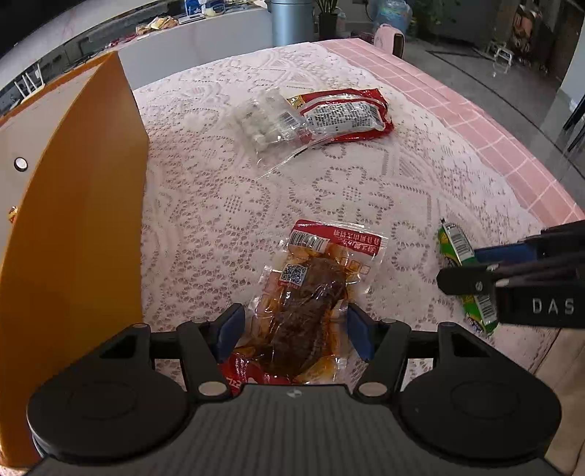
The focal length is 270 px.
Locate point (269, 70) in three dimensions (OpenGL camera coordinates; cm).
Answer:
(-3.5, 26.2, -34.8)

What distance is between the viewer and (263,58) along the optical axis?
37.9cm

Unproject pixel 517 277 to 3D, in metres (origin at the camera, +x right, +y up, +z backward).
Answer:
(0.098, -0.014, -0.088)

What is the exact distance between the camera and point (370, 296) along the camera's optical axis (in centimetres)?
17.0

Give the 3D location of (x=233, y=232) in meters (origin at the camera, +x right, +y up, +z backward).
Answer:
(-0.043, 0.009, -0.196)

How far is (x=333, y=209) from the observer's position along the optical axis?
20.6 centimetres

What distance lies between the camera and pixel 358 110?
0.784 feet

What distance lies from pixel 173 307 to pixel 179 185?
0.367 feet

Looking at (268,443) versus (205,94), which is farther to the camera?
(205,94)

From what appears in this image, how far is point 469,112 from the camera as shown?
0.981 feet

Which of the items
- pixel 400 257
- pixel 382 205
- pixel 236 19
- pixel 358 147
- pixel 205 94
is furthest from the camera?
pixel 236 19

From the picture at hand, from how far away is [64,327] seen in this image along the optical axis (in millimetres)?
78

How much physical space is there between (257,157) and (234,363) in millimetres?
175

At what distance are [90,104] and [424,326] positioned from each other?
0.263 meters

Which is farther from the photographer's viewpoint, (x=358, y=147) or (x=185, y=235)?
(x=358, y=147)

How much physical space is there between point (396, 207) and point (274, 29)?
155.9cm

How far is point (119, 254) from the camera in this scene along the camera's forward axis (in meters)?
0.150

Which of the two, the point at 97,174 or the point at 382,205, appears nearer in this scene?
the point at 97,174

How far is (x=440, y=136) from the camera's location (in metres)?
0.264

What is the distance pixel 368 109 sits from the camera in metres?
0.242

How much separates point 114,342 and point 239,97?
1.037 ft

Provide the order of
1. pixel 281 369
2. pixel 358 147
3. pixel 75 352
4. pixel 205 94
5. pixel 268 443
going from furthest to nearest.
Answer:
1. pixel 205 94
2. pixel 358 147
3. pixel 281 369
4. pixel 75 352
5. pixel 268 443

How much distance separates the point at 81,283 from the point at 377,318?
6.58 inches
